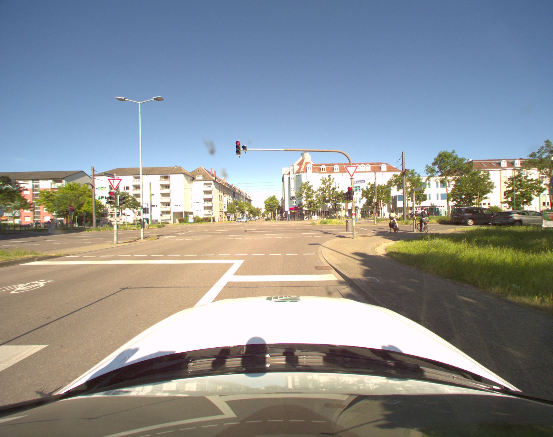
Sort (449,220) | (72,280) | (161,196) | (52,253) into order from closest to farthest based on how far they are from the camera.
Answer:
(72,280) < (52,253) < (449,220) < (161,196)

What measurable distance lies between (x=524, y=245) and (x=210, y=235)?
1748 centimetres

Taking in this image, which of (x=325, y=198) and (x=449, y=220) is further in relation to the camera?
(x=325, y=198)

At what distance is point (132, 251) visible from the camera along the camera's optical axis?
32.0 feet

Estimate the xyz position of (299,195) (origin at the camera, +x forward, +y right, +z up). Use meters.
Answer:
(52.99, 4.91, 5.38)

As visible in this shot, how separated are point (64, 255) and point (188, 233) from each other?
36.0 feet

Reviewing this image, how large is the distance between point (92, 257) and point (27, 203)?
68701 mm

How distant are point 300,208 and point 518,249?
4885cm

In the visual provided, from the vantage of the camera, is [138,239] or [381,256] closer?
[381,256]

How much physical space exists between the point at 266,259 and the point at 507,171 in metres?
82.3

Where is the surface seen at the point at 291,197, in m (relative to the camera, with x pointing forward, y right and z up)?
(61.86, 3.30, 5.76)

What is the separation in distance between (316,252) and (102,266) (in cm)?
755

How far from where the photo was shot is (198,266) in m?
6.59

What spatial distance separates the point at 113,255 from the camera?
8854mm

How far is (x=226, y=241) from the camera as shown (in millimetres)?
12979

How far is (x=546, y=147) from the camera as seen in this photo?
75.4 ft

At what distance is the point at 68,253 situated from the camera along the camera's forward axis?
909 cm

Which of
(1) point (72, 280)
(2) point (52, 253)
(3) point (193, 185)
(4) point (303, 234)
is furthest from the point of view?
(3) point (193, 185)

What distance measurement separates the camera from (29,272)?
6138 millimetres

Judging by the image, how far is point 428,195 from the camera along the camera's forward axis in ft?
158

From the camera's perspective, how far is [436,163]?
81.1 feet

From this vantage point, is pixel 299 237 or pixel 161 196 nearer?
pixel 299 237

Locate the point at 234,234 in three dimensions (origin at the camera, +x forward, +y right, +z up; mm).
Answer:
(17795, -3974, -1450)
